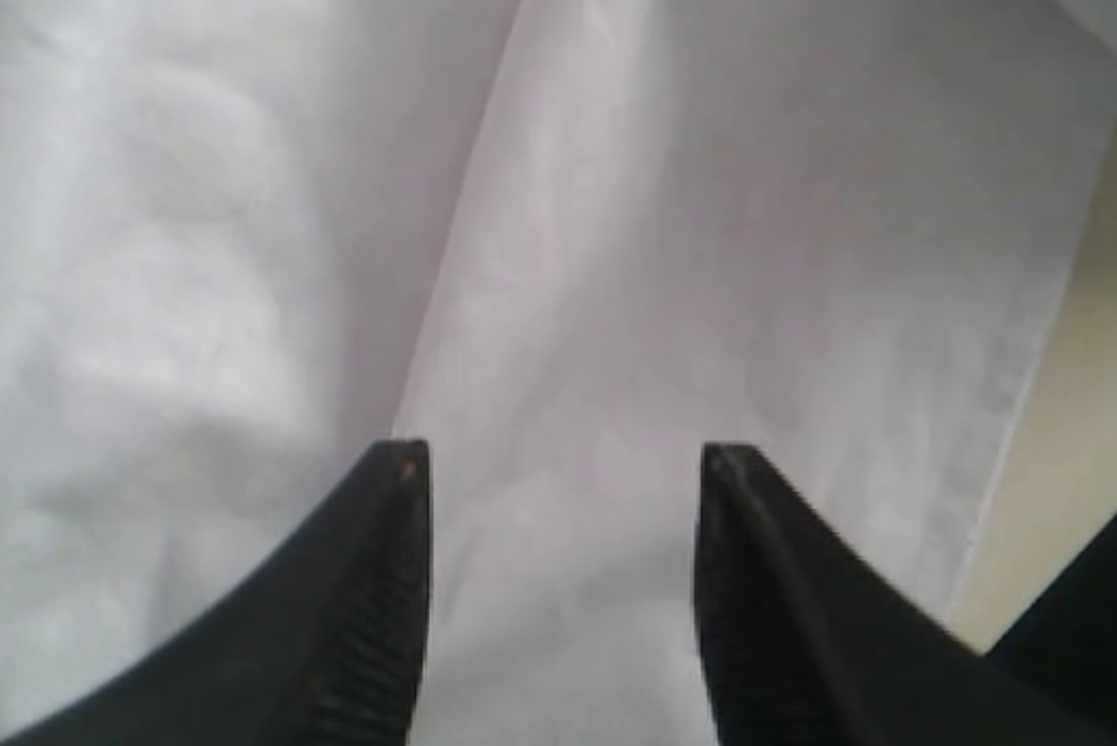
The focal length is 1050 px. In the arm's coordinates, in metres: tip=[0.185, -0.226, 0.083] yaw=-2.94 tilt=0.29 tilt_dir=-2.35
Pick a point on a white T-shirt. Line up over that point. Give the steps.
White T-shirt: at (206, 201)
Where the gripper would land: (460, 306)
Error right in the picture ≈ -0.048 m
Error up in the picture ≈ 0.022 m
Picture right, in the arm's axes = (cos(yaw), sin(yaw)) = (cos(-2.94), sin(-2.94)) = (-0.980, -0.200)
Picture up, in the arm's axes = (-sin(yaw), cos(yaw)) = (0.200, -0.980)
Move = error right × picture right + error up × picture up = -0.048 × (-0.980, -0.200) + 0.022 × (0.200, -0.980) = (0.051, -0.012) m
Goal = tip + move = (0.185, -0.226) + (0.051, -0.012) = (0.236, -0.238) m
Distance to move = √(0.051² + (-0.012)²) = 0.052 m
Lined up already (within 0.02 m)? 0.052 ≥ 0.02, so no
